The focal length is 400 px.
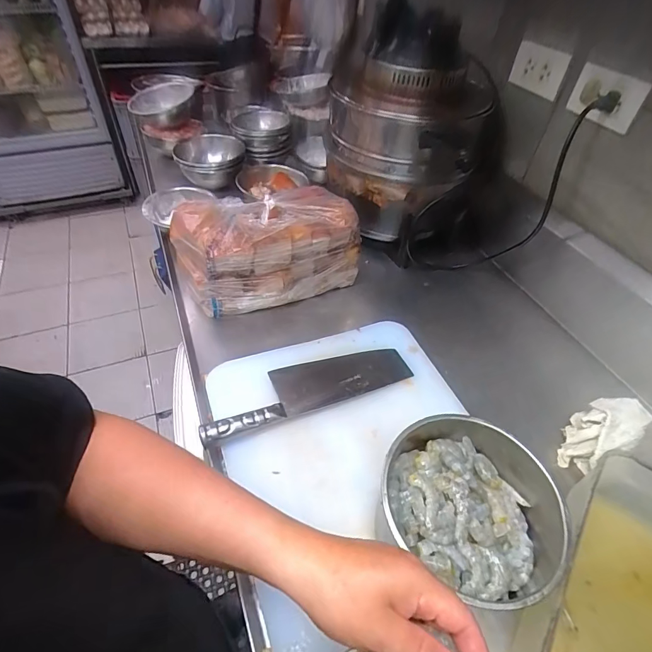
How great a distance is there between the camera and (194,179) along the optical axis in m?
1.03

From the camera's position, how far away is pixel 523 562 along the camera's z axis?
1.274 ft

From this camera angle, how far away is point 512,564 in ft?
1.28

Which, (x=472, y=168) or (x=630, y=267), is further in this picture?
(x=472, y=168)

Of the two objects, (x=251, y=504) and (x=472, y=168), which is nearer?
(x=251, y=504)

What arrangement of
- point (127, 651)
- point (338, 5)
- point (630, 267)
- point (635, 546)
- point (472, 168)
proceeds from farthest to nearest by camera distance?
1. point (338, 5)
2. point (472, 168)
3. point (630, 267)
4. point (635, 546)
5. point (127, 651)

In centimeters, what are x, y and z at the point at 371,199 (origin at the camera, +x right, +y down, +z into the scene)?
(9.3, -25.6, 80.7)

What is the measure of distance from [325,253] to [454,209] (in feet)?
1.08

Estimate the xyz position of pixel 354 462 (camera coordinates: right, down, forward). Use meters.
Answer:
(0.038, 0.181, 0.530)

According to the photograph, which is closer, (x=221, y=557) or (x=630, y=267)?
(x=221, y=557)

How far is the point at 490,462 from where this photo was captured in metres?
0.47

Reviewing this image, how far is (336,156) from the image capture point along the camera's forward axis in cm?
79.9

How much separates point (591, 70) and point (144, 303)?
185.5 centimetres

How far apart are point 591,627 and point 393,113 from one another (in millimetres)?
766

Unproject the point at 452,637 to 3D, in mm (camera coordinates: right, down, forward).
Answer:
(81, 200, 257)

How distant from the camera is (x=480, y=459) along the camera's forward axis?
17.73 inches

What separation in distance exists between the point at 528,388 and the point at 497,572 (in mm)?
402

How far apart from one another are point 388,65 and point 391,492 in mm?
725

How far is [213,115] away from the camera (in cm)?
165.1

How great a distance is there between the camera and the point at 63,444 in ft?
0.94

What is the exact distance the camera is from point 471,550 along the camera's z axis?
38.8 centimetres

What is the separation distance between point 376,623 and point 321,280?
1.865ft

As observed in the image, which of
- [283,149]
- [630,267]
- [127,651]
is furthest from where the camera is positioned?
[283,149]
